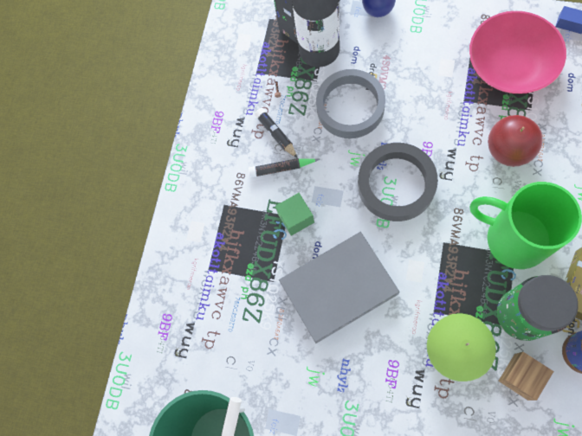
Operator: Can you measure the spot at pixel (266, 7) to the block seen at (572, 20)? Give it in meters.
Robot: Straight line: 0.438m.
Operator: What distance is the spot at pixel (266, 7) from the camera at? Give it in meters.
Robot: Around 0.933m.
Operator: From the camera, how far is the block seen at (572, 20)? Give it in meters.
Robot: About 0.856m.
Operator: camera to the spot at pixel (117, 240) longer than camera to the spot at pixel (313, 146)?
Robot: yes
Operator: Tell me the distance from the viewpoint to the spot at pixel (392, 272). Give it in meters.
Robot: 0.801m.
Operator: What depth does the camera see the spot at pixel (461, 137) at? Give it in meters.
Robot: It's about 0.845m away.
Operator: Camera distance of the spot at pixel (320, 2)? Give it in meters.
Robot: About 0.756m.
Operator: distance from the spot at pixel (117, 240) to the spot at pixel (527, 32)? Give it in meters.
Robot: 1.268m or so.
